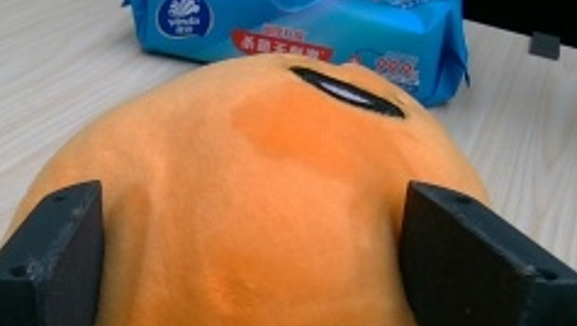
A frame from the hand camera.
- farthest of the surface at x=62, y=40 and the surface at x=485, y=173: surface at x=62, y=40
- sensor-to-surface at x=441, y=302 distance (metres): 0.088
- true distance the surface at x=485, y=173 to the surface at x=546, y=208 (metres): 0.032
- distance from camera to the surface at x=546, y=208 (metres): 0.277
